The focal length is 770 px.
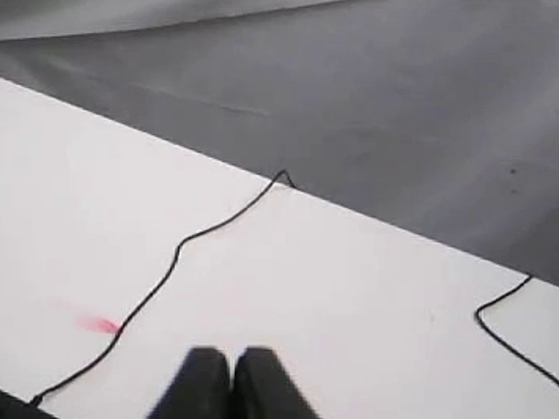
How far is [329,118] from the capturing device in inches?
47.86

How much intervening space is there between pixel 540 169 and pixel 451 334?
647 millimetres

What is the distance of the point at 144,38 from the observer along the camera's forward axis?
48.60 inches

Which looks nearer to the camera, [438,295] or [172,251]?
[172,251]

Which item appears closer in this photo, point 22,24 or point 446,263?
point 446,263

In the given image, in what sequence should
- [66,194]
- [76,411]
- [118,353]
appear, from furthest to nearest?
[66,194]
[118,353]
[76,411]

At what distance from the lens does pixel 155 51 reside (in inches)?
48.79

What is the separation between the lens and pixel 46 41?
1.286 m

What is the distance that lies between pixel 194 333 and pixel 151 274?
6.8 cm

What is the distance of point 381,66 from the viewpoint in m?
1.164

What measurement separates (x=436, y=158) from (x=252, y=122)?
0.292m

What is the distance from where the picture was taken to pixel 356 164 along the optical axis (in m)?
1.236

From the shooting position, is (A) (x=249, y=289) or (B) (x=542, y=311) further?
(B) (x=542, y=311)

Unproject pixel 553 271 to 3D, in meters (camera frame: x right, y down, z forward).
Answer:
(0.420, 0.096, 1.236)

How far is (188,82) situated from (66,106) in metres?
0.491

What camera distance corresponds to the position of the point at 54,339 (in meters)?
0.483

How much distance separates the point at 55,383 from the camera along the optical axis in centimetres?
45.2

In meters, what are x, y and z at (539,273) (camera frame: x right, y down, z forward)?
(0.401, 0.100, 1.243)

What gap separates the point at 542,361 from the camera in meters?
0.597

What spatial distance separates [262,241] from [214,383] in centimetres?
54.6

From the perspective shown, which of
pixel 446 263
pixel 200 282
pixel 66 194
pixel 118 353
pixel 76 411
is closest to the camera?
pixel 76 411

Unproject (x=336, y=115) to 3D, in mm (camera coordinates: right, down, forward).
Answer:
(87, -144, 1211)

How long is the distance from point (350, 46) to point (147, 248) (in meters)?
0.658
